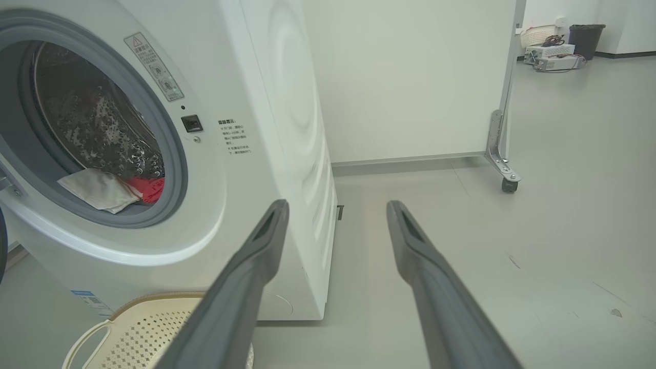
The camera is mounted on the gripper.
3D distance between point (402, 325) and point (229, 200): 433 millimeters.
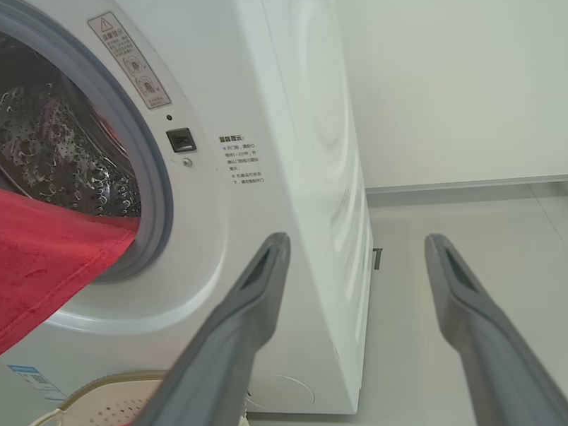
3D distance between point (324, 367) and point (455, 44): 714 millimeters.
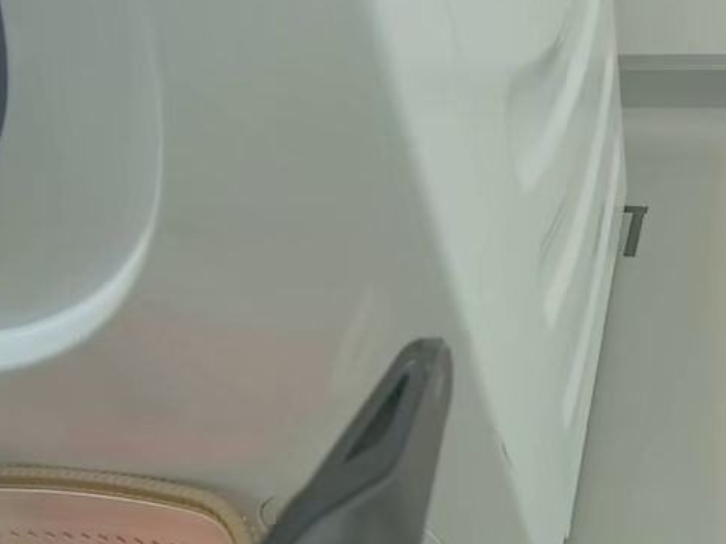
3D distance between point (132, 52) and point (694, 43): 676 millimeters.
